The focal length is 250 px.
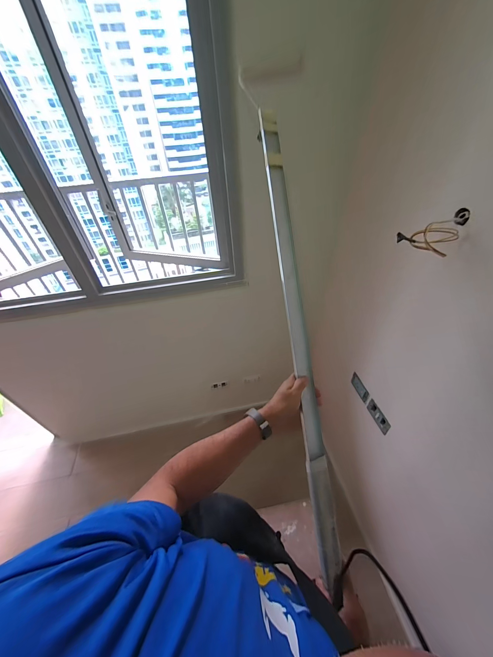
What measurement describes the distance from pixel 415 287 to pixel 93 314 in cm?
162.7

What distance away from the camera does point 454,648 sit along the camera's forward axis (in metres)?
0.66

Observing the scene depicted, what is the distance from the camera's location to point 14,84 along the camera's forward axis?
97.5cm

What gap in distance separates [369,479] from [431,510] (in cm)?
30.5

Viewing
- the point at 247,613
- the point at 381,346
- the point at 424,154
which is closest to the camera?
the point at 247,613

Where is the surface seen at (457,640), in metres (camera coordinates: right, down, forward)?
(0.548, 0.812, 0.652)

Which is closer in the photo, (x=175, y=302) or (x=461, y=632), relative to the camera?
(x=461, y=632)

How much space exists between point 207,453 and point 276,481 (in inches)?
32.00

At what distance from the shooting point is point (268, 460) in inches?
42.19

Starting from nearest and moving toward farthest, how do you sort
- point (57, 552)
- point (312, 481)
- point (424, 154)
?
point (57, 552), point (312, 481), point (424, 154)

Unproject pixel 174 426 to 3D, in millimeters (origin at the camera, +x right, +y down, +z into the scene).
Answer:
(-533, 731, 1865)

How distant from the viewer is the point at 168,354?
1859 millimetres

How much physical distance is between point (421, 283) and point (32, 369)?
1761mm

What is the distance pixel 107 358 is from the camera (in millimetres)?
1630

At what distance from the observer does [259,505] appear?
103.2 cm

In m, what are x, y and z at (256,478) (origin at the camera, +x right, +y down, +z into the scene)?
(0.042, 0.630, 1.055)

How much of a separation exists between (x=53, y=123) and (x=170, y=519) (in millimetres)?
1579

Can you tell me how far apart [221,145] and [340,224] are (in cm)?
46.6

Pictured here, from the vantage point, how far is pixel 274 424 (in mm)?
1092

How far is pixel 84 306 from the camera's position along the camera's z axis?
147.1 centimetres

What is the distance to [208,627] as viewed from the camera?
0.535 feet

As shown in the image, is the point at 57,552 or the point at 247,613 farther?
the point at 247,613
